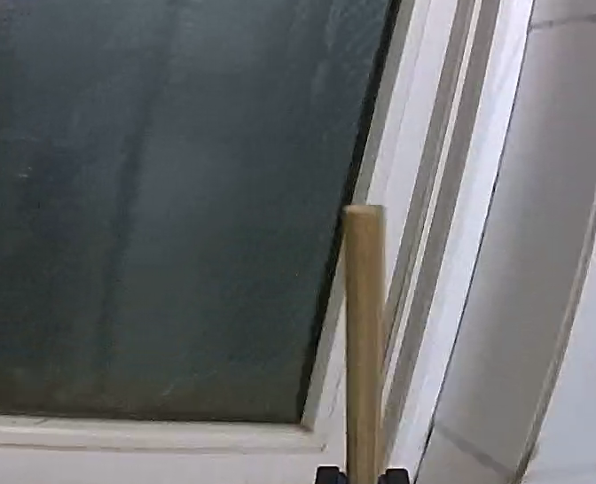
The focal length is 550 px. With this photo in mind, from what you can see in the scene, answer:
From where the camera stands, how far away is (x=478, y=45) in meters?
0.399

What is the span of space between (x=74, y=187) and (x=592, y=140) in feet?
1.169

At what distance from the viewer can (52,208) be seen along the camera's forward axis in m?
0.351

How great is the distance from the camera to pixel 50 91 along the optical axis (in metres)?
0.334

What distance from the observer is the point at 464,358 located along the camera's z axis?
0.402 m

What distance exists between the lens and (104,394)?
387 millimetres

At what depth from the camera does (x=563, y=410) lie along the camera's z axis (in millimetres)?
336

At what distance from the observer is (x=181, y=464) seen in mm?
388

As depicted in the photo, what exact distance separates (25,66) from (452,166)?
0.318 metres

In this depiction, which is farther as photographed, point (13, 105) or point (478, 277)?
point (478, 277)

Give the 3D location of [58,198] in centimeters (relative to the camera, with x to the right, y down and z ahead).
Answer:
(-16.5, -3.5, 35.1)

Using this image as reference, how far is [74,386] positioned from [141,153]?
0.578ft

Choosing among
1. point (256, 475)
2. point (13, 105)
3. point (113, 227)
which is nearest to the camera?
point (13, 105)

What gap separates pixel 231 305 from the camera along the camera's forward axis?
41.3 centimetres

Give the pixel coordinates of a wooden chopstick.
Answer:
(364, 328)

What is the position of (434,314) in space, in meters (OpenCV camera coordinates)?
(0.105, 0.055, 0.410)

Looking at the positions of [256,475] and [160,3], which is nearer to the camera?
[160,3]

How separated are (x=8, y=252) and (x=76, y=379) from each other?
0.355 feet
